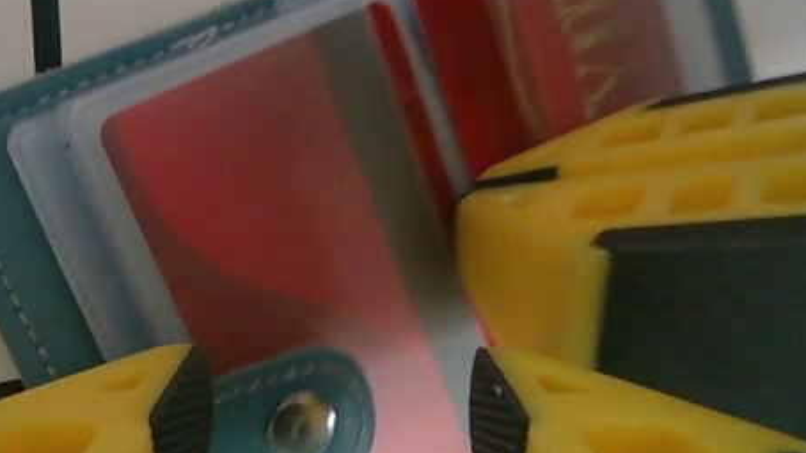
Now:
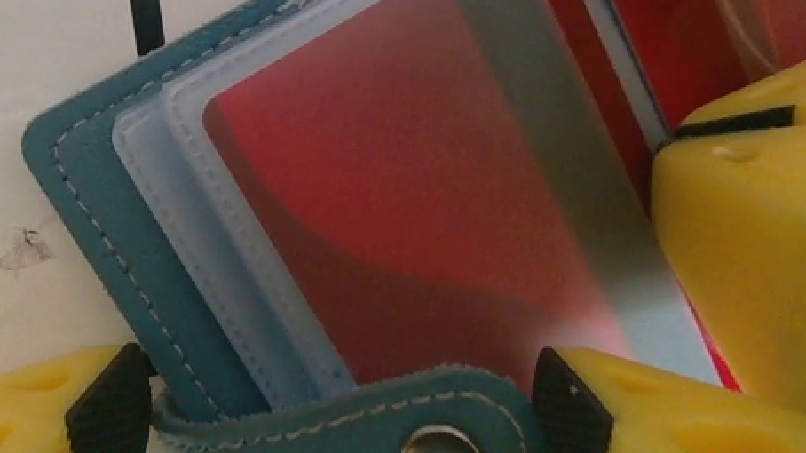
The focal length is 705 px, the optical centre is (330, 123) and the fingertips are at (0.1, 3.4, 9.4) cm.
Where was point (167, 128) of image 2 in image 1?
[62, 141]
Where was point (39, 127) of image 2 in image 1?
out of view
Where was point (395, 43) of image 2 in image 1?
[273, 88]
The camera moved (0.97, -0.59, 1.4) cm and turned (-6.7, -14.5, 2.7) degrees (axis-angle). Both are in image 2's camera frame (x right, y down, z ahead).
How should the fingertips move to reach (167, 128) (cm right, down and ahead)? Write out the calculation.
Match in image 1: (62, 141)
Lens distortion: small
Corrected for the turn = (62, 141) rotated by (6.7, 14.5, -2.7) degrees = (251, 67)
Shift in x = 251 - 167 = 84 px
Pixels from centre = 251 - 330 = -79 px
Depth = (focal length * move right - pixels from centre * move ahead) / shift = (705 * 0.97 - (-79) * 1.4) / 84 = (683.85 - (-110.6)) / 84 = 794.45 / 84 = 9.5 cm
Right of the camera = (x - centre x) * depth / focal length = (167 - 330) * 9.5 / 705 = -2.2 cm
Down from the camera = (y - centre y) * depth / focal length = (128 - 123) * 9.5 / 705 = 0.1 cm
Offset = (right, down, depth) - fingertips = (-2.2, 0.1, 9.5) - (0.1, 3.4, 9.4) = (-2.3, -3.3, 0.1) cm
Between the fingers? no
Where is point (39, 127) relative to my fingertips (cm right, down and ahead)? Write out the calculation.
Match in image 1: out of view, so can't triangulate
Depth by eye: about 9.1 cm
Right of the camera = (x - centre x) * depth / focal length = (39 - 330) * 9.1 / 705 = -3.8 cm
Down from the camera = (y - centre y) * depth / focal length = (127 - 123) * 9.1 / 705 = 0.1 cm
Offset = (right, down, depth) - fingertips = (-3.8, 0.1, 9.1) - (0.1, 3.4, 9.4) = (-3.9, -3.3, -0.3) cm
Between the fingers? no
